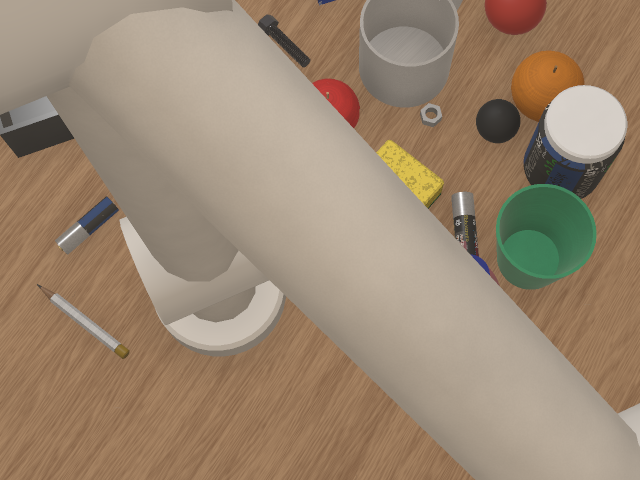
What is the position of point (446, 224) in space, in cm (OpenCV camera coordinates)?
(12.2, -1.5, 97.8)

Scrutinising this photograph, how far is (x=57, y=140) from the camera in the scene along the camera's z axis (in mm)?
1005

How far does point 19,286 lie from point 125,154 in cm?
50.8

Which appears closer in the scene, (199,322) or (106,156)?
(106,156)

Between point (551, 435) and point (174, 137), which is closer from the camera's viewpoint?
point (174, 137)

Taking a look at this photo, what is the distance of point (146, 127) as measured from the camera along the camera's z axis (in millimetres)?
388

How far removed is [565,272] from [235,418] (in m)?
0.32

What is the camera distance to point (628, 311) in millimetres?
948

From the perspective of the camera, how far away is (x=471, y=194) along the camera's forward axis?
3.175 ft

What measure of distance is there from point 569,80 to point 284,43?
0.28m

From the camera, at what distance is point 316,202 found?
1.309ft

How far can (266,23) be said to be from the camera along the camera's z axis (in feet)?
3.37

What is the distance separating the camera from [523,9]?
98.9cm

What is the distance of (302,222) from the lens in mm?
401

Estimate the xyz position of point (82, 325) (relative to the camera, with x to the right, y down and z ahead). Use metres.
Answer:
(-0.222, 0.080, 0.948)

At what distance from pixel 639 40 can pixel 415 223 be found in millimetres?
701

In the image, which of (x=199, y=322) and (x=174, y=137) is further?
(x=199, y=322)
